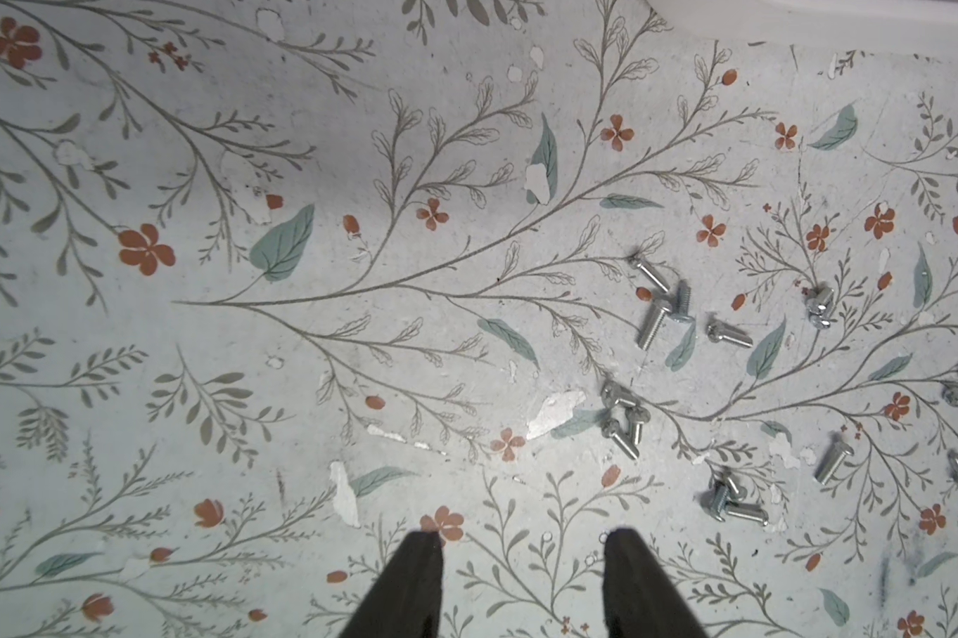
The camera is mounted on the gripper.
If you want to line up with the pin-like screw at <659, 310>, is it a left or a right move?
Right, that's it.
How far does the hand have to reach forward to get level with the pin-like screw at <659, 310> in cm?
Something like 12.9 centimeters.
